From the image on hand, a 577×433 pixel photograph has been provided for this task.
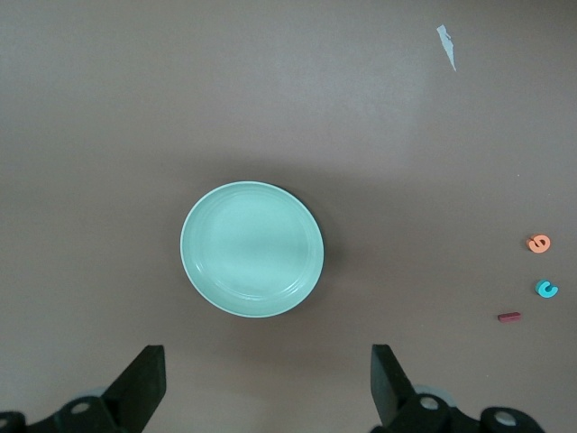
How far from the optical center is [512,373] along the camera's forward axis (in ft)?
1.712

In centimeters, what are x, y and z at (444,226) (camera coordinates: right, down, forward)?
(20.7, 0.9, 47.1)

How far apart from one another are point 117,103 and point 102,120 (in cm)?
3.3

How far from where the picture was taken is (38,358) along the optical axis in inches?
22.77

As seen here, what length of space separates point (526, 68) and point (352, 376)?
1.582 feet

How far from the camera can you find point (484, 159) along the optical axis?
0.444 metres

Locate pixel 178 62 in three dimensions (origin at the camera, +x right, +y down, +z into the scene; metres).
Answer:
(-0.142, -0.200, 0.440)

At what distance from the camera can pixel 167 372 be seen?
567 millimetres

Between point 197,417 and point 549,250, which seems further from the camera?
point 197,417

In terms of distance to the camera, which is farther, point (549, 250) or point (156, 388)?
point (549, 250)

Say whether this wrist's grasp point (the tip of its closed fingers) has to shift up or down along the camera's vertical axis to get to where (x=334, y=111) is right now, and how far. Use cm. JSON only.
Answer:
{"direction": "up", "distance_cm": 20.0}

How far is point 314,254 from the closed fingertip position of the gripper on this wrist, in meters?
0.315

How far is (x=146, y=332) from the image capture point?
0.549 m

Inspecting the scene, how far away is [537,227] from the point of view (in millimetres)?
463

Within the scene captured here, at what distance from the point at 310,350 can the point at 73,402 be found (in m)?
0.466

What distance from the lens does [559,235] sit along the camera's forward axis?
46.3cm

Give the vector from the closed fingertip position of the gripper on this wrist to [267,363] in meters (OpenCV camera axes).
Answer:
(-0.027, 0.164, 0.384)

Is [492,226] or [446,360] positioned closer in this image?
[492,226]

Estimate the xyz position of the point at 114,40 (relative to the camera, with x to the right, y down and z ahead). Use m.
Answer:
(-0.223, -0.229, 0.439)

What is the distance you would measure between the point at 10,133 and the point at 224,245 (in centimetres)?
33.5

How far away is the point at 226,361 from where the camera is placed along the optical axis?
1.813ft

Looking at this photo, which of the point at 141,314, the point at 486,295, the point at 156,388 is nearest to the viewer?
the point at 156,388

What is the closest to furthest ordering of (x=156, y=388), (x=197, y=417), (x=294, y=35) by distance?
1. (x=156, y=388)
2. (x=294, y=35)
3. (x=197, y=417)

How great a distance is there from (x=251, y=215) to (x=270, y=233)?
0.121ft

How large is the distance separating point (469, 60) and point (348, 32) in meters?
0.149

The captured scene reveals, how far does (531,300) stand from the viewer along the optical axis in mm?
490

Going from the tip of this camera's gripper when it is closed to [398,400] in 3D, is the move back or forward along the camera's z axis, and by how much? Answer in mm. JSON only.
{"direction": "back", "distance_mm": 51}
